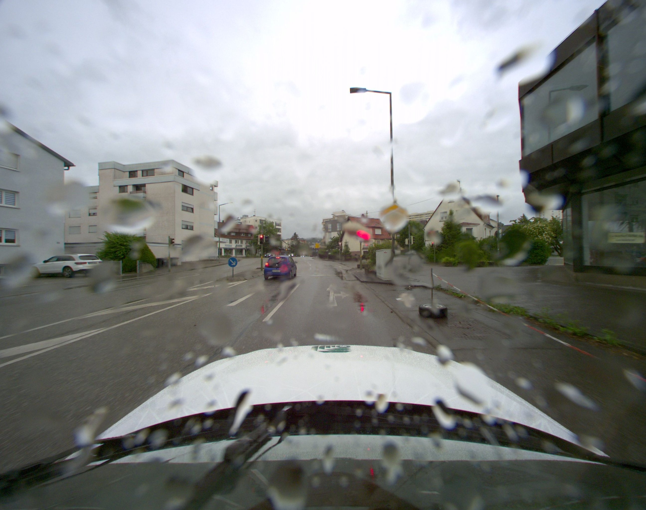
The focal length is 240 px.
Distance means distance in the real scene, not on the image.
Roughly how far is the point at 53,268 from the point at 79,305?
1478 centimetres

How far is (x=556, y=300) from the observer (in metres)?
5.82

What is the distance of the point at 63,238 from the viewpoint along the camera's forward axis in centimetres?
1959

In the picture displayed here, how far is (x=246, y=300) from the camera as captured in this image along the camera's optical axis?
799 centimetres

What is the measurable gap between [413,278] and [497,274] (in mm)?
3721

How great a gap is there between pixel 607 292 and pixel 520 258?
27218mm

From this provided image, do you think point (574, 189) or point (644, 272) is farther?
point (574, 189)

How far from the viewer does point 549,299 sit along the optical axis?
604 centimetres

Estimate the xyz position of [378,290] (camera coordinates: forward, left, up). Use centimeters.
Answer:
(947, -201, -144)

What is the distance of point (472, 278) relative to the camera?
10757 mm

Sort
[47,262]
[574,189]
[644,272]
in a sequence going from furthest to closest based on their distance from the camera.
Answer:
1. [47,262]
2. [574,189]
3. [644,272]

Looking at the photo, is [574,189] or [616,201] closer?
[616,201]

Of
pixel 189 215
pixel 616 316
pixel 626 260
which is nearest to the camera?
pixel 616 316

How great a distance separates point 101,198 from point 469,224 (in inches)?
2194

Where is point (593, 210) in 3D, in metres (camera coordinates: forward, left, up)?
(7.54, -8.30, 1.33)

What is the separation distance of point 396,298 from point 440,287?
2.52 m

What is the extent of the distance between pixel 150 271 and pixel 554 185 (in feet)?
86.9

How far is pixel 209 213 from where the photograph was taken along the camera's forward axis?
4513cm

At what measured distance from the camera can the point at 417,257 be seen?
142ft

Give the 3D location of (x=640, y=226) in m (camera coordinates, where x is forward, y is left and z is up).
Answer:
(6.68, -8.65, 0.72)

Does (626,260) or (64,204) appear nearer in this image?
(626,260)

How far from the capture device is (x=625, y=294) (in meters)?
5.96

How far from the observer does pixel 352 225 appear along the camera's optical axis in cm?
5068
